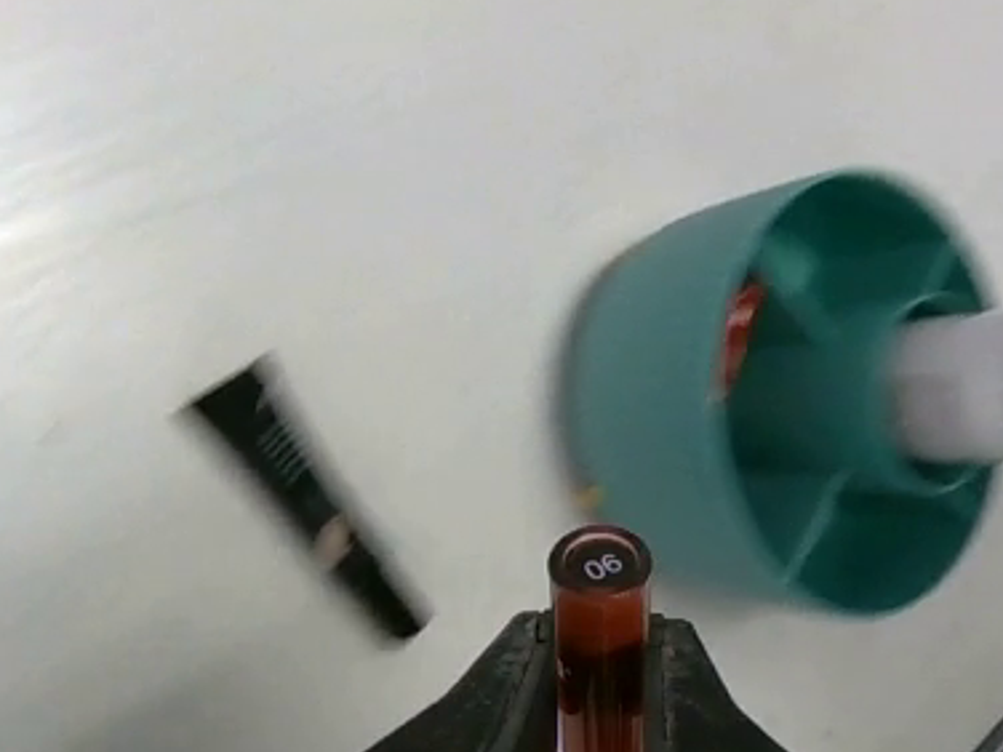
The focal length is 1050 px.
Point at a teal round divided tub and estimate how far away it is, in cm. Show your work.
Pixel: (710, 305)
Edge pixels: (765, 191), (785, 599)
Apparent size = sqrt((785 - 765)^2 + (599 - 191)^2) = 408 px
Real size ≈ 12.7 cm
Distance from the camera = focal length * real size / apparent size = 1050 * 12.7 / 408 = 32.7 cm
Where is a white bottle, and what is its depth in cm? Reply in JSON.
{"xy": [990, 385], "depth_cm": 29.4}
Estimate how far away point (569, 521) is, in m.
0.388
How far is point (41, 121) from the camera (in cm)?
27.7
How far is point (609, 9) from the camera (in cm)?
39.0
